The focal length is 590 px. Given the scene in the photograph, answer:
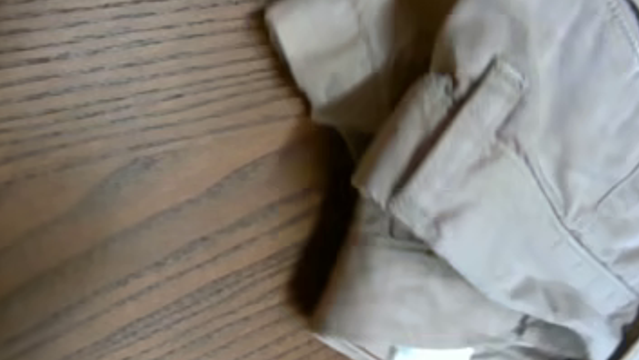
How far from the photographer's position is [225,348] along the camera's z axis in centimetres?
22.4

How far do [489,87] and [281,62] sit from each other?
7.2 centimetres

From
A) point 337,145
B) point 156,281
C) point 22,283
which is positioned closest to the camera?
point 22,283

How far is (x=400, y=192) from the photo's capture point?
19.6 cm

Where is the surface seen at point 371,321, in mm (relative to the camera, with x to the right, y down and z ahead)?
(19, 53, 218)

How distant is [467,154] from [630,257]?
0.290 ft

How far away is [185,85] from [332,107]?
0.177 feet

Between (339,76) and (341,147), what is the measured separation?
0.029m

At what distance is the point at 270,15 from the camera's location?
204mm

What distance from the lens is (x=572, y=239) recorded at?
0.722 feet

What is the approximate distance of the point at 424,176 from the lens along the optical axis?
7.74 inches

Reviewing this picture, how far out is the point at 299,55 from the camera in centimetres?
20.9

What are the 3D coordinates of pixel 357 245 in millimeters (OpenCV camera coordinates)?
(14, 24, 218)

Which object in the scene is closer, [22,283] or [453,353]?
[22,283]

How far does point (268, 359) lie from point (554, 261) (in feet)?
0.380

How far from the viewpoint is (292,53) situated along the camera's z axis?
208 mm

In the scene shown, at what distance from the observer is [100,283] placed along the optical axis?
0.645ft

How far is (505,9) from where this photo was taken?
0.198m

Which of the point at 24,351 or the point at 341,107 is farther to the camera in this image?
the point at 341,107

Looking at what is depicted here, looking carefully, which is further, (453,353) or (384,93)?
(453,353)

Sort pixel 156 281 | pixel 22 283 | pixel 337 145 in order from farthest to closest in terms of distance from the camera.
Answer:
1. pixel 337 145
2. pixel 156 281
3. pixel 22 283

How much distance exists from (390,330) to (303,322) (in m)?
0.038

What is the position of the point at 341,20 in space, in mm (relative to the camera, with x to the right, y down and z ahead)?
(7, -56, 213)
